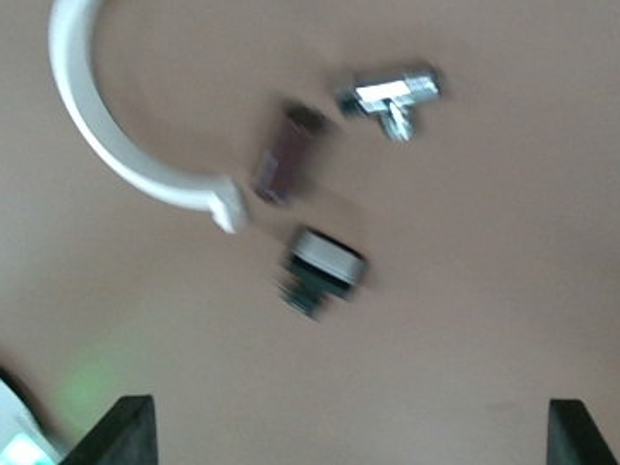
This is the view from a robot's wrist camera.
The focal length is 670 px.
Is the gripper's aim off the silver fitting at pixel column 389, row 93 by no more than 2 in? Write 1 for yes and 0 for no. 0
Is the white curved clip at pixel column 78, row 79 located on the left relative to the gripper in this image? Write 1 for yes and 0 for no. 1
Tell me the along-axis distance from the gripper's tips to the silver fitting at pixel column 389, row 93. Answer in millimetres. About 222 mm, forward only.
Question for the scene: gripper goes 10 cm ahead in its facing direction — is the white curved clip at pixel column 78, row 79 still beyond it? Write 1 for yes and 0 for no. 1
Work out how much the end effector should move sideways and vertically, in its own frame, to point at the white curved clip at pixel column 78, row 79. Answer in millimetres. It's 189 mm left and 105 mm up in the gripper's frame.
